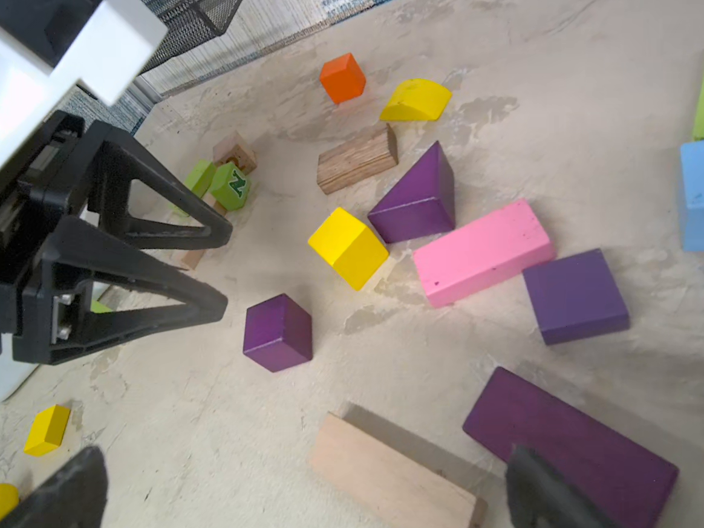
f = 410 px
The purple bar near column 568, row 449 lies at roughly 15.4 cm from the camera.
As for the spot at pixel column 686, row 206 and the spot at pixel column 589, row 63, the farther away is the spot at pixel column 589, row 63.
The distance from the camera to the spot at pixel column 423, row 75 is 32.8 cm.
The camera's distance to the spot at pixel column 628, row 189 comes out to 20.4 cm.
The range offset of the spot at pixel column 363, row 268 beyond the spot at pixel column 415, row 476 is 7.5 cm.
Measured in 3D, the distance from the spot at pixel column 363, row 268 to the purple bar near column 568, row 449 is 12.8 cm.
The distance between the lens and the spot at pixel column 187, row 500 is 23.6 cm.
